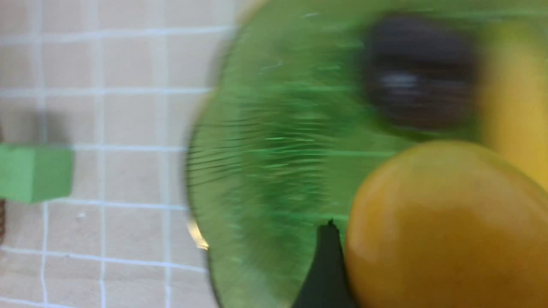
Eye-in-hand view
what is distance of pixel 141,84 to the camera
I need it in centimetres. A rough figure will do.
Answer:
It's about 27 cm away.
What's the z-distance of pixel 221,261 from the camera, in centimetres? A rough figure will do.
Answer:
It's 25 cm away.
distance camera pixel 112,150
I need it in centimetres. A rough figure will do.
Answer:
Its depth is about 28 cm.
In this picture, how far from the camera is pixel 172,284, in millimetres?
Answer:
266 mm, roughly.
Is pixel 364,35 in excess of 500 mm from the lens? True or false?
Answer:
False
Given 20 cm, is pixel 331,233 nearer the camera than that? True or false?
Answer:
True
